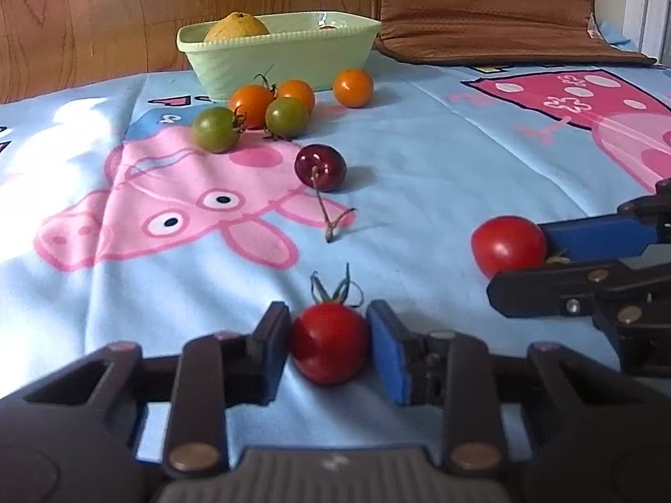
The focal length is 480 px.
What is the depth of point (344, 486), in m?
0.053
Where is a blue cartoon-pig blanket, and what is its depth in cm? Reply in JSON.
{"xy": [451, 160], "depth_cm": 27.5}
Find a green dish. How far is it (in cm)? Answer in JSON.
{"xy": [278, 52], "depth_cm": 35.7}
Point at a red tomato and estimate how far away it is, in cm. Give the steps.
Pixel: (331, 343)
Edge pixels: (330, 301), (330, 386)
Span in pixels = 386 - 301 = 85 px
Actual span ~ 2.6 cm
Distance = focal length * actual span / span in pixels = 480 * 2.6 / 85 = 14.7 cm
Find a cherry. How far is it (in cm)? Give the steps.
Pixel: (320, 167)
Edge pixels: (294, 161), (345, 174)
Span in pixels = sqrt((345 - 294)**2 + (174 - 161)**2) = 53 px
Actual span ~ 2.7 cm
Distance = focal length * actual span / span in pixels = 480 * 2.7 / 53 = 24.5 cm
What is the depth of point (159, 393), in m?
0.092
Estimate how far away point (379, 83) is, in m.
0.407
